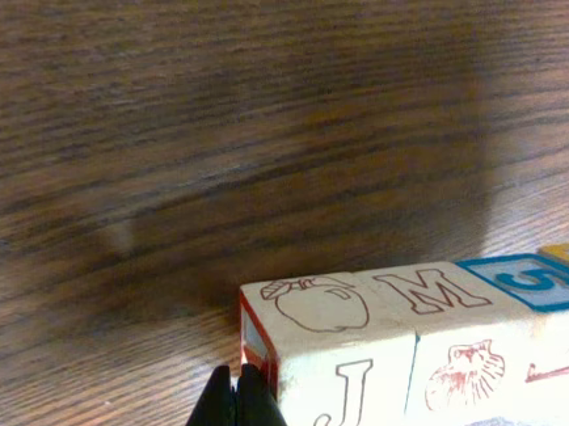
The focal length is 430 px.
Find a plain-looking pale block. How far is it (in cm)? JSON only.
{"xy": [468, 320], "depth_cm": 9.3}
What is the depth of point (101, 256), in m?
0.089
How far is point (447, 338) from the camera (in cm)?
9.1
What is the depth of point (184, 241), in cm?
9.7
